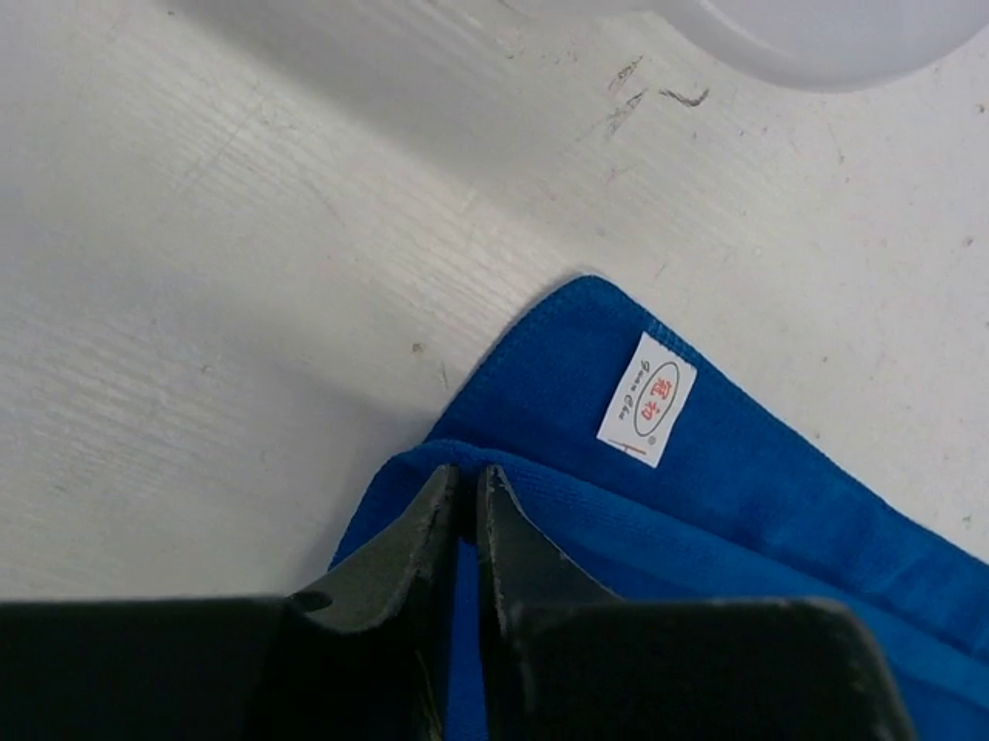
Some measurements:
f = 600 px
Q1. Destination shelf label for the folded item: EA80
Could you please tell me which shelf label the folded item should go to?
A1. EA80

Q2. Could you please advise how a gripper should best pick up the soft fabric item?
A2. Pinch a fold gently, then lift slowly.

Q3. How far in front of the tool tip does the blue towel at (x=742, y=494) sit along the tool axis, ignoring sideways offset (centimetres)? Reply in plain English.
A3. The along-axis distance from the fingertips to the blue towel at (x=742, y=494) works out to 2.6 centimeters.

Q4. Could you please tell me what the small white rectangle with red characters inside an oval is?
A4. It is a brand label sewn onto the fabric.

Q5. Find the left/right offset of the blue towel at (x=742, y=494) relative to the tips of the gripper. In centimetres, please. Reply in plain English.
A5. The side-to-side move that centers the gripper on the blue towel at (x=742, y=494) is 9.1 centimeters to the right.

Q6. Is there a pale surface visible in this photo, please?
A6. Yes, there is.

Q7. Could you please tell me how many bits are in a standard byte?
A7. Eight bits

